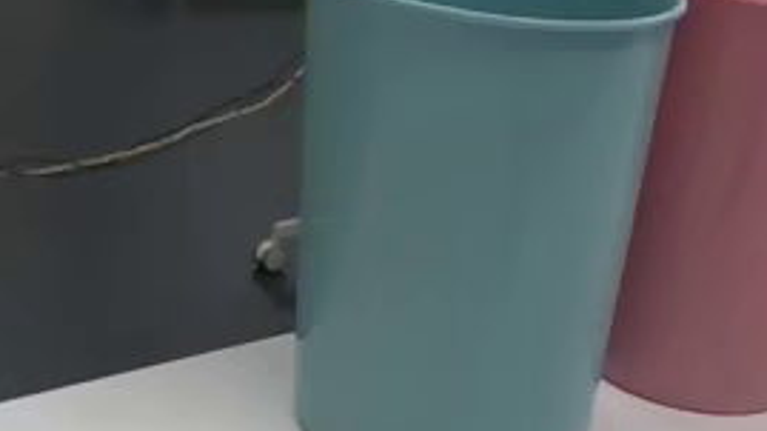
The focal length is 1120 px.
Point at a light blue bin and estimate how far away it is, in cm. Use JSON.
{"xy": [471, 155], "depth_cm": 43.1}
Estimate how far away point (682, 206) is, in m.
0.548
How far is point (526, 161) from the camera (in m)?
0.436
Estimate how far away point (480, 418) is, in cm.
49.1
